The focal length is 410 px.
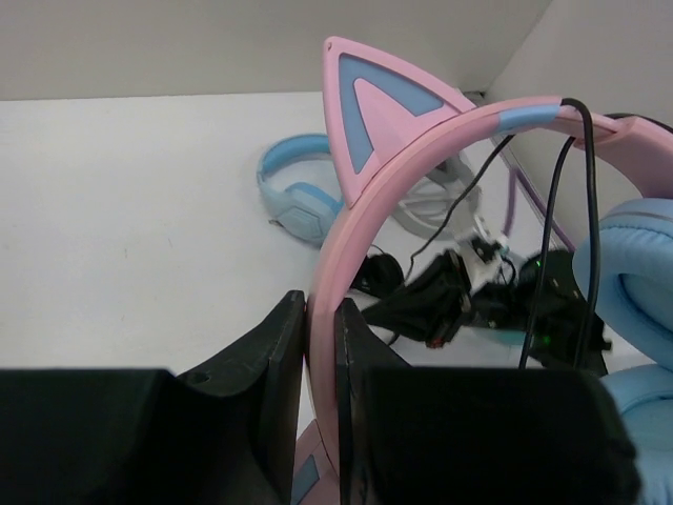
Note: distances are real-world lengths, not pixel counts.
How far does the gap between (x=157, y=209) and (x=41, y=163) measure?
7.56 inches

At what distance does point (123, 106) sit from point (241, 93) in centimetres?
21.9

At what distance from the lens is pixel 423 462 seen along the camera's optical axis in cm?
3.0

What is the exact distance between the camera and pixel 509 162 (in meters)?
0.957

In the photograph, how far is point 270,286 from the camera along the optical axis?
0.646 metres

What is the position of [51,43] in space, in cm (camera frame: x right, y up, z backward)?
(-43.7, 32.5, -62.6)

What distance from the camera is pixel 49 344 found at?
1.731ft

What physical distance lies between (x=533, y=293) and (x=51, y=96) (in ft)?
2.640

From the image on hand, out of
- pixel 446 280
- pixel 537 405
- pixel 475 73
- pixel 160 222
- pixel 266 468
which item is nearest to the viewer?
pixel 537 405

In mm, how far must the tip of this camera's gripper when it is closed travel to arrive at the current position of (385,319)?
340

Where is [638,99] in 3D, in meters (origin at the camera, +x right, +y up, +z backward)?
(0.553, 0.287, -0.747)

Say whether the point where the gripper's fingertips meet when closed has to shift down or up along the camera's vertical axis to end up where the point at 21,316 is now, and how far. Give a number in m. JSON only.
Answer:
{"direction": "down", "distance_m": 0.062}

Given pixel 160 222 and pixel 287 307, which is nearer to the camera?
pixel 287 307

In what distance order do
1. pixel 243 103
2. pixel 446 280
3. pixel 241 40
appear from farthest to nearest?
pixel 243 103 → pixel 241 40 → pixel 446 280

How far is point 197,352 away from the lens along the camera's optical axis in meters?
0.571

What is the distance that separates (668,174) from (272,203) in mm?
559

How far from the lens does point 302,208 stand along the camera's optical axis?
2.064 ft

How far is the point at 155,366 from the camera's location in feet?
1.798

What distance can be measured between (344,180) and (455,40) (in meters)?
0.915

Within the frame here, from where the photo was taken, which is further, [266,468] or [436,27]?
[436,27]

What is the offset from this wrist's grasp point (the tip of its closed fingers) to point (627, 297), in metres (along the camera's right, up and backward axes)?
(0.133, -0.001, -0.029)

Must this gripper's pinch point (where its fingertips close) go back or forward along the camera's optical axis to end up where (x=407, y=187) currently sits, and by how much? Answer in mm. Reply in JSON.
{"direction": "back", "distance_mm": 18}

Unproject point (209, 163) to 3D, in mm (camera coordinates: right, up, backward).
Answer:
(-223, 163, -725)

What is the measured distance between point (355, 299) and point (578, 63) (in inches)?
26.81

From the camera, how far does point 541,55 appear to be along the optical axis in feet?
3.003

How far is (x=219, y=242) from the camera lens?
2.162 feet

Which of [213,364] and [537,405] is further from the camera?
[213,364]
